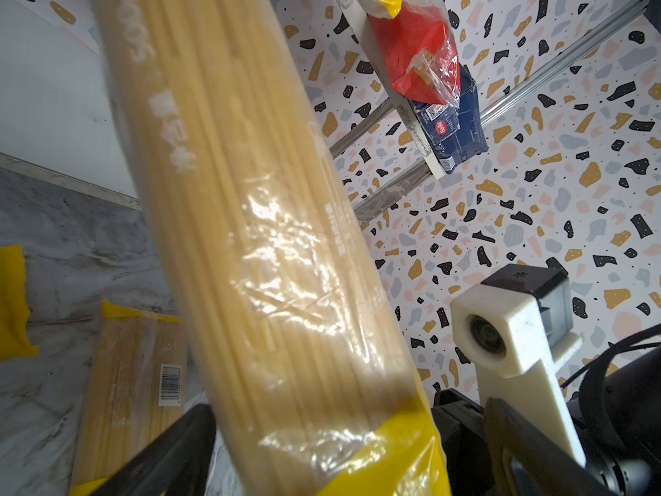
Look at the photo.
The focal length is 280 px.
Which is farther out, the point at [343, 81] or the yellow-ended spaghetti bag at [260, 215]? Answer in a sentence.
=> From the camera's viewpoint, the farther of the point at [343, 81] and the yellow-ended spaghetti bag at [260, 215] is the point at [343, 81].
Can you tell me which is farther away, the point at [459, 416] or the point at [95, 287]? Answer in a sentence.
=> Ranking the point at [459, 416] and the point at [95, 287] by depth, the farther comes out as the point at [95, 287].
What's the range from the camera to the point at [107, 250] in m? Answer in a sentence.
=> The z-distance from the camera to the point at [107, 250] is 0.336 m.
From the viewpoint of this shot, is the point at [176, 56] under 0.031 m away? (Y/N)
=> N
